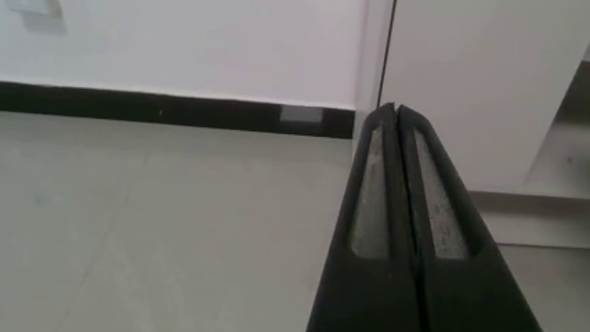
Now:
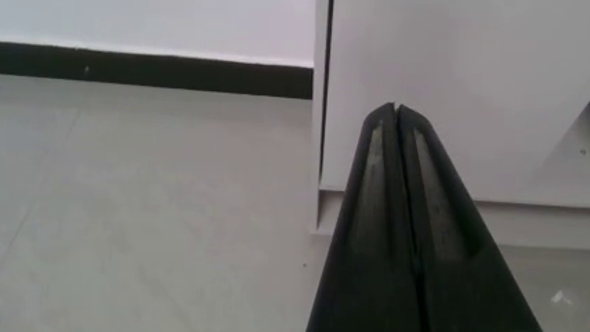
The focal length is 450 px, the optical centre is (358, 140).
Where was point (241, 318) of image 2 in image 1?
[303, 298]
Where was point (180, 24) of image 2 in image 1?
[245, 73]
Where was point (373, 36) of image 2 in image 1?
[421, 45]
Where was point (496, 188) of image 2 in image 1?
[505, 179]
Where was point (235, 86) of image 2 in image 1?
[282, 125]
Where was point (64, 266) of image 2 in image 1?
[151, 259]
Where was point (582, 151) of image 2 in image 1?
[567, 158]
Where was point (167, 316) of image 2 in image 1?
[241, 296]
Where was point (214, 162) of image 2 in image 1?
[270, 182]
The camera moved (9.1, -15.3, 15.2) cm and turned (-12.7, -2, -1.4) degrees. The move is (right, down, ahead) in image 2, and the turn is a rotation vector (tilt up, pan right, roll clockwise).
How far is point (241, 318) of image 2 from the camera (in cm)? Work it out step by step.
In image 1: (303, 298)
Lens distortion: small
Without the rotation = (303, 298) rotated by (12.7, 2, 1.4) degrees = (319, 191)
Disparity in y = 191 - 318 = -127 px
Pixels from centre = 191 - 140 = 51 px
Depth = (focal length × move down - pixels from centre × move ahead) / disparity = (450 × (-15.3) - 51 × 15.2) / (-127) = (-6885 - 775.2) / (-127) = -7660.2 / (-127) = 60.3 cm
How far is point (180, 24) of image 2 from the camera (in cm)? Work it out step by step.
In image 1: (245, 73)
Lens distortion: small
Without the rotation = (245, 73) rotated by (12.7, 2, 1.4) degrees = (258, -36)
Disparity in x = 258 - 180 = 78 px
Pixels from centre = 258 - 358 = -100 px
Depth = (focal length × move right - pixels from centre × move ahead) / disparity = (450 × 9.1 - (-100) × 15.2) / 78 = (4095 - (-1520)) / 78 = 5615 / 78 = 72.0 cm
